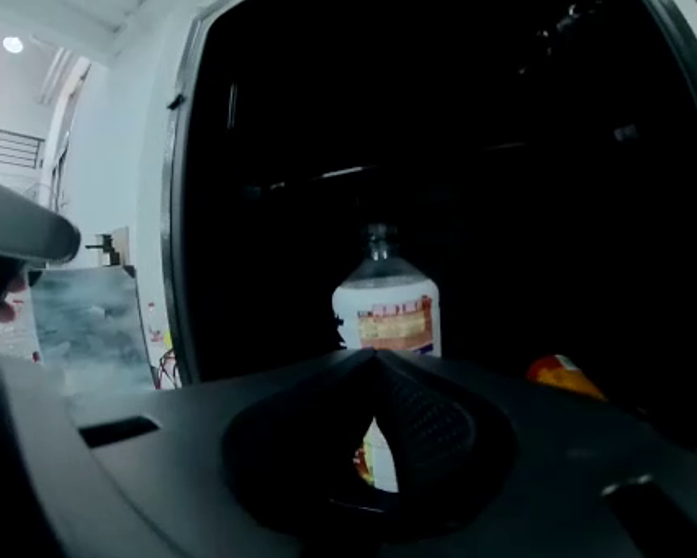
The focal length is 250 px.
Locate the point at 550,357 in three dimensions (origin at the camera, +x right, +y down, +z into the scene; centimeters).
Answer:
(22.1, 9.9, 22.8)

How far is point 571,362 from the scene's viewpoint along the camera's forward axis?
20.4 cm

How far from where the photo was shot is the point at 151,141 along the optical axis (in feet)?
3.567

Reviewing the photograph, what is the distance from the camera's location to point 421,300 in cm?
16.6

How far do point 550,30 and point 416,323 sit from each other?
9.63 inches

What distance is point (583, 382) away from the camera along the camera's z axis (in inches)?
6.82

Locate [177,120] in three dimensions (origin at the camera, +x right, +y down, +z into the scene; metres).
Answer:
(-0.145, -0.121, 0.156)

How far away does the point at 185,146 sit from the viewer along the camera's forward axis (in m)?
0.154

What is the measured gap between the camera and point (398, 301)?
0.164 metres

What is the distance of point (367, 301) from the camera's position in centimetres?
16.8

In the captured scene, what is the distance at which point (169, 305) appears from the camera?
179mm

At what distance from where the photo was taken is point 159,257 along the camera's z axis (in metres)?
1.224

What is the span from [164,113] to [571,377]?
1935 mm

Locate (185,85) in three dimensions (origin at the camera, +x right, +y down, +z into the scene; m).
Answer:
(-0.144, -0.153, 0.150)
